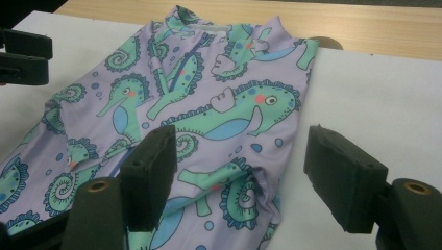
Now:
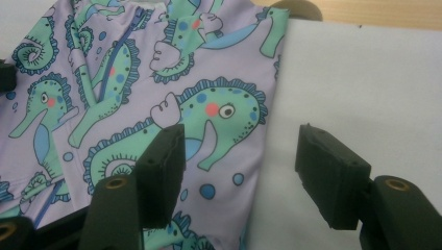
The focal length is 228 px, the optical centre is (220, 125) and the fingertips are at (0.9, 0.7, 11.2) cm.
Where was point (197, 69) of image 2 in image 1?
[249, 73]
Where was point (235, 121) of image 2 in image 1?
[277, 106]
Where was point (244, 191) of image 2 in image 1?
[283, 150]
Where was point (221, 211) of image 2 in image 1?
[266, 159]
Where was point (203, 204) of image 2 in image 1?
[254, 154]
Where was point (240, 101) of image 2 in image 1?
[281, 95]
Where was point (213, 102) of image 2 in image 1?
[260, 94]
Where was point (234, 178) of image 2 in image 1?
[275, 141]
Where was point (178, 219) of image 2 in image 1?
[236, 160]
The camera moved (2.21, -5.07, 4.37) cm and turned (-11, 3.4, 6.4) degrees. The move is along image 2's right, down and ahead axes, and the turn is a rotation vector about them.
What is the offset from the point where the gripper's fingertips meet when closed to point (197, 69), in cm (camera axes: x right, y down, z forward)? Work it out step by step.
Match in image 1: (249, 73)
Lens distortion: small
With the camera's turn undone = (249, 73) rotated by (11, -3.4, -6.4) degrees = (228, 22)
Shift in y = 22 − 69 = -47 px
Pixels from centre = 22 − 125 = -103 px
Depth = (focal length × move down − pixels from centre × move ahead) ÷ shift = (228 × (-5.07) − (-103) × 4.37) ÷ (-47) = (-1155.96 − (-450.11)) ÷ (-47) = -705.85 ÷ (-47) = 15.0 cm
Right of the camera = (x − centre x) × depth ÷ focal length = (197 − 220) × 15.0 ÷ 228 = -1.5 cm
Down from the camera = (y − centre y) × depth ÷ focal length = (69 − 125) × 15.0 ÷ 228 = -3.7 cm
From the fingertips = (right, down, depth) − fingertips = (-1.5, -3.7, 15.0) − (0.9, 0.7, 11.2) = (-2.4, -4.4, 3.8) cm
Between the fingers? no
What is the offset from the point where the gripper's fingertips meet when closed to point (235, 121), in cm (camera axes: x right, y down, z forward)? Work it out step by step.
Match in image 1: (277, 106)
Lens distortion: small
With the camera's turn undone = (277, 106) rotated by (11, -3.4, -6.4) degrees = (260, 56)
Shift in y = 56 − 121 = -65 px
Pixels from centre = 56 − 125 = -69 px
Depth = (focal length × move down − pixels from centre × move ahead) ÷ shift = (228 × (-5.07) − (-69) × 4.37) ÷ (-65) = (-1155.96 − (-301.53)) ÷ (-65) = -854.43 ÷ (-65) = 13.1 cm
Right of the camera = (x − centre x) × depth ÷ focal length = (235 − 220) × 13.1 ÷ 228 = 0.9 cm
Down from the camera = (y − centre y) × depth ÷ focal length = (121 − 125) × 13.1 ÷ 228 = -0.2 cm
From the fingertips = (right, down, depth) − fingertips = (0.9, -0.2, 13.1) − (0.9, 0.7, 11.2) = (0.0, -0.9, 1.9) cm
Between the fingers? no
